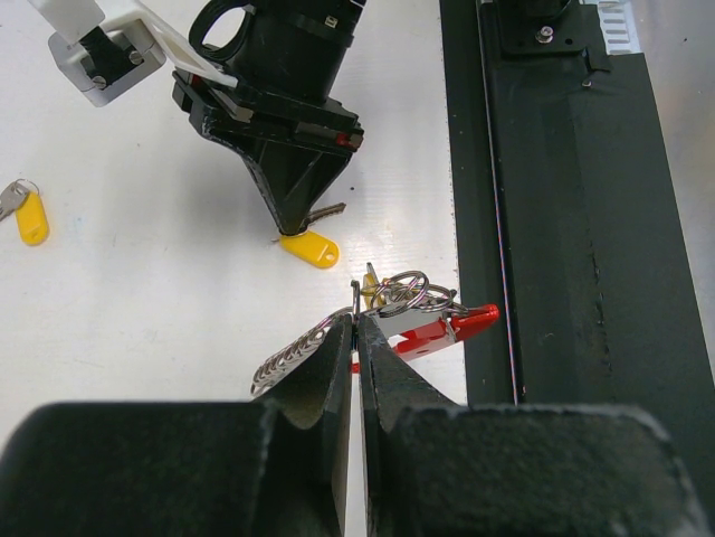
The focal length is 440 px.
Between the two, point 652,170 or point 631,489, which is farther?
point 652,170

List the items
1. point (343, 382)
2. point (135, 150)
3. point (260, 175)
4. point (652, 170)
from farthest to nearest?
point (135, 150) → point (652, 170) → point (260, 175) → point (343, 382)

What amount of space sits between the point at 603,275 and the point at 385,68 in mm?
242

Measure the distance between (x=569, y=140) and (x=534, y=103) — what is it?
0.138 feet

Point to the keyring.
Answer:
(447,327)

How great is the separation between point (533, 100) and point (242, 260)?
0.267 metres

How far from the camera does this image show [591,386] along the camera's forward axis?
11.69 inches

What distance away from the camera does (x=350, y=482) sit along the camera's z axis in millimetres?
289

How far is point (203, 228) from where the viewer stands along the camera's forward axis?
341 mm

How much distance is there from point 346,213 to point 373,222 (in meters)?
0.022

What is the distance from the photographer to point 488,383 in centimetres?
30.4

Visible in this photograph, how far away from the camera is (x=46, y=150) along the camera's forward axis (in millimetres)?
365

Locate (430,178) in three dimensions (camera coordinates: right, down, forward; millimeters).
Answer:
(56, -76, 346)

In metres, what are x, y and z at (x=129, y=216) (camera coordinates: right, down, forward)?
(-0.184, -0.047, 0.346)

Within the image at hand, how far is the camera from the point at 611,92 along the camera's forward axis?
355mm

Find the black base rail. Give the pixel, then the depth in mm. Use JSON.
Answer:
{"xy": [559, 224], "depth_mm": 328}

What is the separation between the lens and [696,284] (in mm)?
313

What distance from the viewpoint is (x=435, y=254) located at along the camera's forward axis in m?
0.329

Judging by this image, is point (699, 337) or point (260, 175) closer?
point (260, 175)
